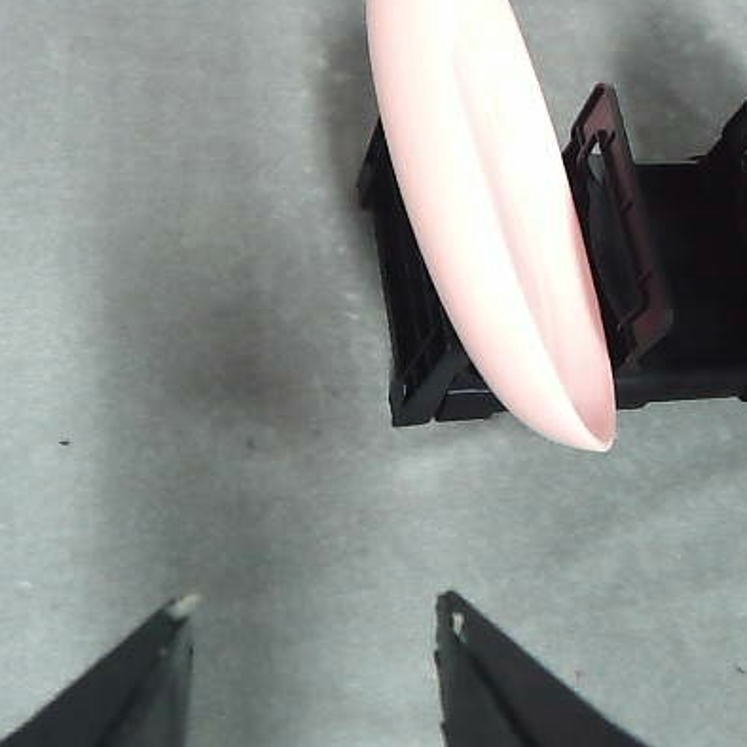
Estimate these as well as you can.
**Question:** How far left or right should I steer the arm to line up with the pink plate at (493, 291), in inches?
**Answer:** right by 1.8 in

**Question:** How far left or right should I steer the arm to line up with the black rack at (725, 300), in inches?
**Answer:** right by 7.1 in

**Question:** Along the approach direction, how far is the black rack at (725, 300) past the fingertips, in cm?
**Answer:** about 27.2 cm

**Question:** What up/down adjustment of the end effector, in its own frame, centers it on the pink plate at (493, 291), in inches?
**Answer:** up by 0.9 in

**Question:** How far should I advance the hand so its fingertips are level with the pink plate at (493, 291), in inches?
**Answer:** about 4.8 in

